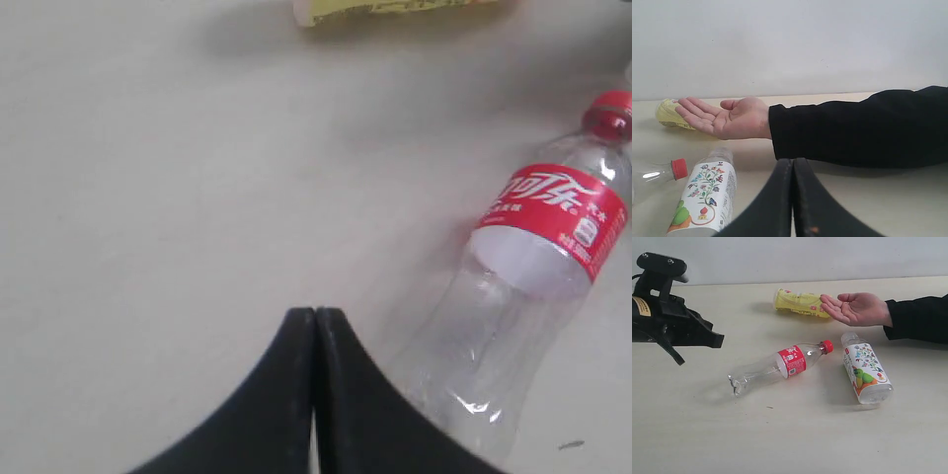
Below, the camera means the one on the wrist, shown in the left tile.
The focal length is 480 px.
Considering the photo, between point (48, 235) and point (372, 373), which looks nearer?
point (372, 373)

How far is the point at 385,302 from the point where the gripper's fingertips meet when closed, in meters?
0.167

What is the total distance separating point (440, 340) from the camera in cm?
27.0

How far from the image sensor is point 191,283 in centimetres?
28.7

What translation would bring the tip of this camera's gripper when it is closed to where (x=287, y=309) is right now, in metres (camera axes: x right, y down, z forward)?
(-0.017, 0.023, 0.160)

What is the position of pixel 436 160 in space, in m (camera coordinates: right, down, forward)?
(0.081, -0.036, 0.322)

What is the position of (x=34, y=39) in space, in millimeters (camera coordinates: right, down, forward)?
(-210, -131, 369)

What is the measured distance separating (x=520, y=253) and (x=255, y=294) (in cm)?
14.5

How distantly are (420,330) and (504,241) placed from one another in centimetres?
6.9

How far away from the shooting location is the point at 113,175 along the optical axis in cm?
31.9

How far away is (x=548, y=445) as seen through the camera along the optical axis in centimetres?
24.7

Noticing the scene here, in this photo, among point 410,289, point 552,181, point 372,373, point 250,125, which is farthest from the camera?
point 250,125

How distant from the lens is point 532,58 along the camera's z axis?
359 mm

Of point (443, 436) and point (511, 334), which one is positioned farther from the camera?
point (511, 334)

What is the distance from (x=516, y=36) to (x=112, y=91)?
0.300 m

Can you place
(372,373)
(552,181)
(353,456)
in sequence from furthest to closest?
(552,181) → (372,373) → (353,456)

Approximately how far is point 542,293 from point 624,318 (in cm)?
6.6

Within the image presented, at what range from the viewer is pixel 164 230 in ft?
0.990

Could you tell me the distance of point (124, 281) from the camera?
288mm

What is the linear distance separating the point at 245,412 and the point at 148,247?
24.2cm

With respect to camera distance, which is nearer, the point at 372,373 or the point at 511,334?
the point at 372,373

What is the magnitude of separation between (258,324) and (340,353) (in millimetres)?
190

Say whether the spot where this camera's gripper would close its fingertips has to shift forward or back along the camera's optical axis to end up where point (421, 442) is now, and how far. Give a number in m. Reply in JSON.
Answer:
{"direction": "back", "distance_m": 0.054}

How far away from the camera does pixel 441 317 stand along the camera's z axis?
0.906 ft

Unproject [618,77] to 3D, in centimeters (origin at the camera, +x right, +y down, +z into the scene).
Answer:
(21.7, -9.8, 35.1)

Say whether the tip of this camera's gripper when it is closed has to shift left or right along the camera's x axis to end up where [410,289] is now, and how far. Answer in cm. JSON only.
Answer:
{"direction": "right", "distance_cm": 5.4}

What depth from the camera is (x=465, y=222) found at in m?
0.302
